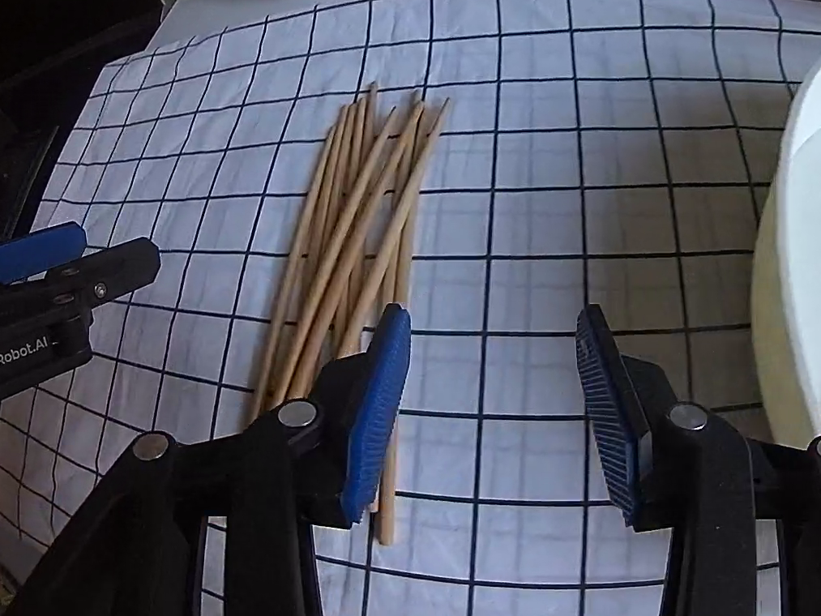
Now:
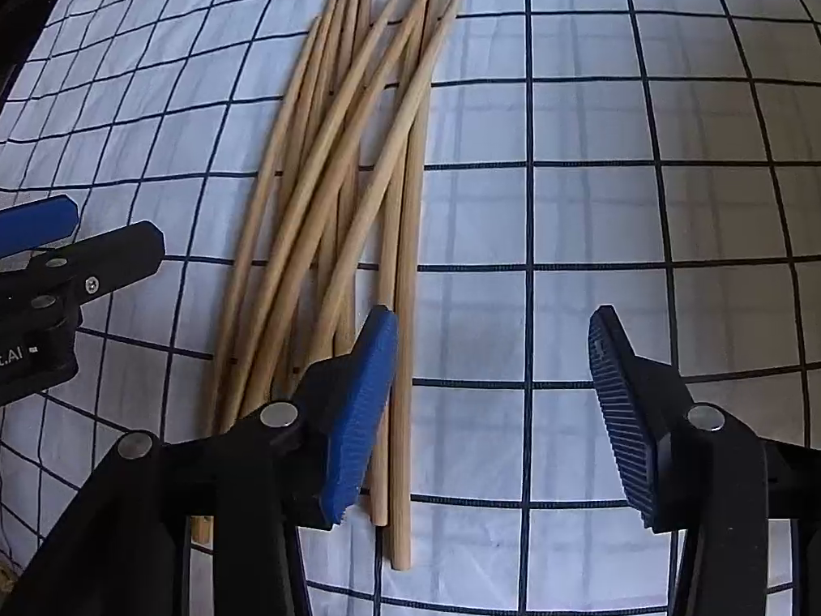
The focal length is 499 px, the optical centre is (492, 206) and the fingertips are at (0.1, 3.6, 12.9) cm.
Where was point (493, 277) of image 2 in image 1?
[459, 339]
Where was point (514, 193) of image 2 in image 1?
[476, 279]
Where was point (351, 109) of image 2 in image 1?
[360, 207]
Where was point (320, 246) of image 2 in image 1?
[336, 313]
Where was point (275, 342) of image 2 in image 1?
[303, 379]
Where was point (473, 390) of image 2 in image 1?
[442, 418]
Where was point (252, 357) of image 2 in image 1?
[286, 390]
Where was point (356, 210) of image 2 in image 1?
[362, 287]
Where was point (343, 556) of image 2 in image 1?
[345, 536]
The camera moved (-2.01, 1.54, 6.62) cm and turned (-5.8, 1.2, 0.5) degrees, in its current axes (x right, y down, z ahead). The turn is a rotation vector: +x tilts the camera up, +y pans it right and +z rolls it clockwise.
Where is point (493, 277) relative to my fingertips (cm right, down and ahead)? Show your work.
Same point in image 1: (459, 339)
Lens distortion: small
With the camera's turn undone = (459, 339) rotated by (5.8, -1.2, -0.5) degrees = (450, 287)
Parallax in x = 450 − 493 = -43 px
Pixels from centre = 450 − 492 = -42 px
Depth = (focal length × move right − pixels from centre × move ahead) ÷ parallax = (499 × (-2.01) − (-42) × 6.62) ÷ (-43) = (-1002.99 − (-278.04)) ÷ (-43) = -724.95 ÷ (-43) = 16.9 cm
Right of the camera = (x − centre x) × depth ÷ focal length = (493 − 492) × 16.9 ÷ 499 = 0.0 cm
Down from the camera = (y − centre y) × depth ÷ focal length = (277 − 206) × 16.9 ÷ 499 = 2.4 cm
Offset = (right, down, depth) − fingertips = (0.0, 2.4, 16.9) − (0.1, 3.6, 12.9) = (-0.1, -1.2, 4.0) cm
Would closing now pinch that exact spot? no
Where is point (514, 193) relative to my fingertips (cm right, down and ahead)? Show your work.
Same point in image 1: (476, 279)
Lens distortion: small
With the camera's turn undone = (476, 279) rotated by (5.8, -1.2, -0.5) degrees = (466, 228)
Parallax in x = 466 − 514 = -48 px
Pixels from centre = 466 − 492 = -26 px
Depth = (focal length × move right − pixels from centre × move ahead) ÷ parallax = (499 × (-2.01) − (-26) × 6.62) ÷ (-48) = (-1002.99 − (-172.12)) ÷ (-48) = -830.87 ÷ (-48) = 17.3 cm
Right of the camera = (x − centre x) × depth ÷ focal length = (514 − 492) × 17.3 ÷ 499 = 0.8 cm
Down from the camera = (y − centre y) × depth ÷ focal length = (193 − 206) × 17.3 ÷ 499 = -0.5 cm
Offset = (right, down, depth) − fingertips = (0.8, -0.5, 17.3) − (0.1, 3.6, 12.9) = (0.7, -4.1, 4.4) cm
Would closing now pinch that exact spot? no
